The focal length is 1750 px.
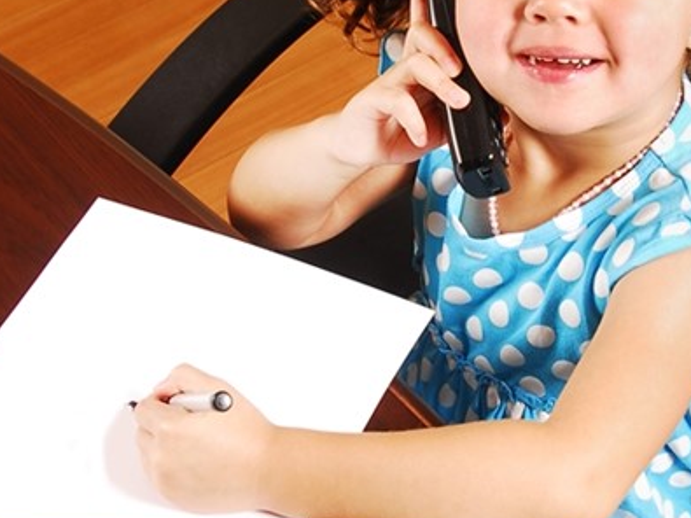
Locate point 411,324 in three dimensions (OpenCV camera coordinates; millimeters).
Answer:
(38, 37, 997)

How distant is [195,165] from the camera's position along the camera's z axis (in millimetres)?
2147

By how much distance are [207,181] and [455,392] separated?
0.89 meters

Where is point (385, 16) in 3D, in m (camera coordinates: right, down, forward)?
(0.03, -0.19, 1.34)

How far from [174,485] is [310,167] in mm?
376

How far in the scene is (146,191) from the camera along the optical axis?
1071 mm

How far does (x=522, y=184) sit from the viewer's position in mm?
1226

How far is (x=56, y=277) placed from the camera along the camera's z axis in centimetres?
102

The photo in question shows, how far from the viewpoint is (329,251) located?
1.39m

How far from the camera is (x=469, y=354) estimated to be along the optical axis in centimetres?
127

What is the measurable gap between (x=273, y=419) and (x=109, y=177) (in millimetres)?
217

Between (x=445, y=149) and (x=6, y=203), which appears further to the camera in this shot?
(x=445, y=149)

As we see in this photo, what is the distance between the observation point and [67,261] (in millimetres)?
1025

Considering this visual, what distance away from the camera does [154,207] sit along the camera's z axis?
3.47ft

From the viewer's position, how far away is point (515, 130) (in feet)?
4.01

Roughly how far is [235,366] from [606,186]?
32 cm

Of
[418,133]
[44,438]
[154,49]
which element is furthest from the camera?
[154,49]

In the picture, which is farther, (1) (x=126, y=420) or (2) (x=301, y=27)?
(2) (x=301, y=27)

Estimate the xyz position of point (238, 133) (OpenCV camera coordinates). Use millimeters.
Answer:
(-133, -156, 2177)

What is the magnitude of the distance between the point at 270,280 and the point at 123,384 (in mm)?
112

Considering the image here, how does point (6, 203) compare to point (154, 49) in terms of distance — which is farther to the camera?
point (154, 49)

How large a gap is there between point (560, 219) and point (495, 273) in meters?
0.08

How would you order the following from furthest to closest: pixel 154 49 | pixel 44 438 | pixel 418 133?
pixel 154 49 → pixel 418 133 → pixel 44 438
